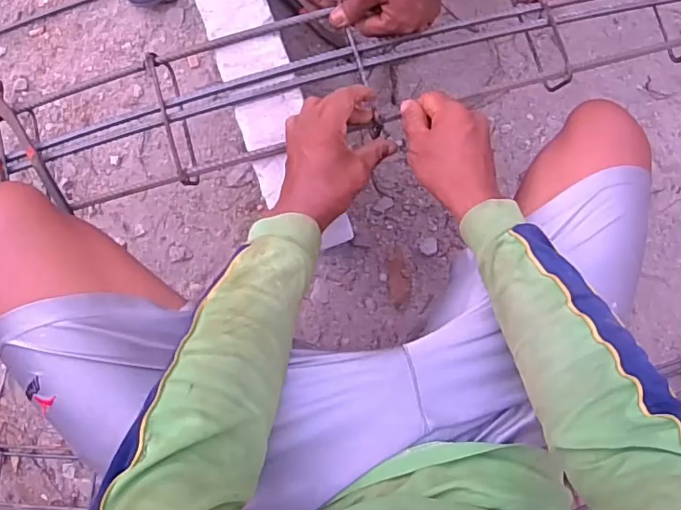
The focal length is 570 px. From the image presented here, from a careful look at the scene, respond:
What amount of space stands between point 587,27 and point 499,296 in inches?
20.37

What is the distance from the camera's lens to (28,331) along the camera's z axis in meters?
0.400

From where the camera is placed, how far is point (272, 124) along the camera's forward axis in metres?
0.580

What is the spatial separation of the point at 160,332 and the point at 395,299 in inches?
15.97

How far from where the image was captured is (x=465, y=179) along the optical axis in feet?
1.560

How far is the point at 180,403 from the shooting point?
13.79 inches

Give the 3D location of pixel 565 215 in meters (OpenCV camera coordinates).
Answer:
(0.209, -0.032, 0.502)

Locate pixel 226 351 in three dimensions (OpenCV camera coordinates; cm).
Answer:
(-8.0, 7.0, 39.7)

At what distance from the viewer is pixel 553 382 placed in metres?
0.398

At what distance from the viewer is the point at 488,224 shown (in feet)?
1.476

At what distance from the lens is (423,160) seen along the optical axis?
1.614 ft

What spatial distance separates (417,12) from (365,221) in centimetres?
30.4

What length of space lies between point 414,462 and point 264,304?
17.9 cm

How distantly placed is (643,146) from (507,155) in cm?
25.9

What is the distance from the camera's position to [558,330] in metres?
0.401

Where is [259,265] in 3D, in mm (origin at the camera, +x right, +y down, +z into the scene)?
(-62, 9, 438)

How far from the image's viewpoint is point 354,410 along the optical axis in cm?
47.5
